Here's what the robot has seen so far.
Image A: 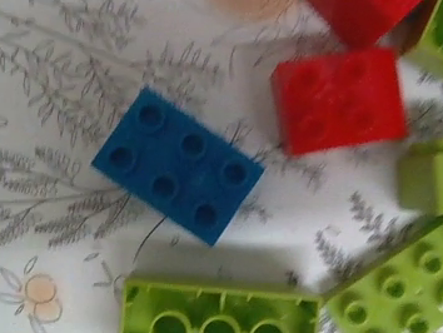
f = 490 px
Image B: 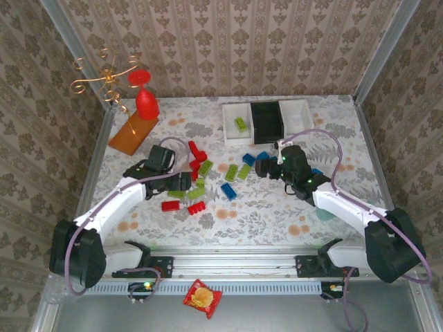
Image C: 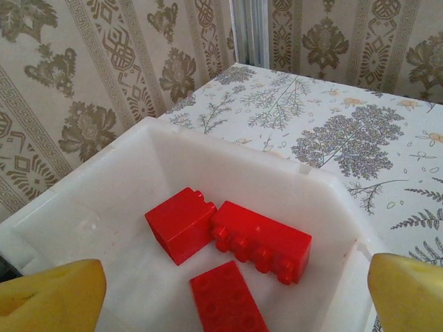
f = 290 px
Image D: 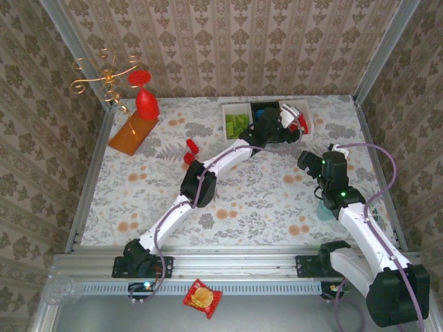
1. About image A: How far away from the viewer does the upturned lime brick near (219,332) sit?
I'd say 16.2 cm.
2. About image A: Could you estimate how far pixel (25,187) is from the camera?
That's 17.7 cm.
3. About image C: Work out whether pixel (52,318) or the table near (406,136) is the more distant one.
The table near (406,136) is further away.
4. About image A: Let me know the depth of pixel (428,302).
Pixel (428,302) sits about 16.9 cm away.
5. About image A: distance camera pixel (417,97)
That's 18.3 cm.
